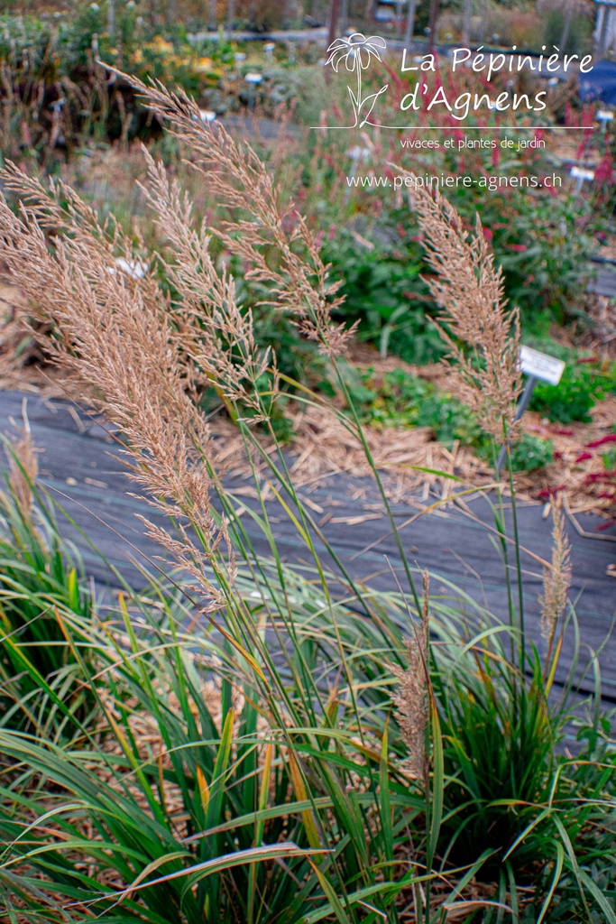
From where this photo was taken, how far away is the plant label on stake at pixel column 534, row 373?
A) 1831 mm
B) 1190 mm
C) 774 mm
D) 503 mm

B

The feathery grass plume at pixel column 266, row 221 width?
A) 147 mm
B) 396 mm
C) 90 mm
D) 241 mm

C

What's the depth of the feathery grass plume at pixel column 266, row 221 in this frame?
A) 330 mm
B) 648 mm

B

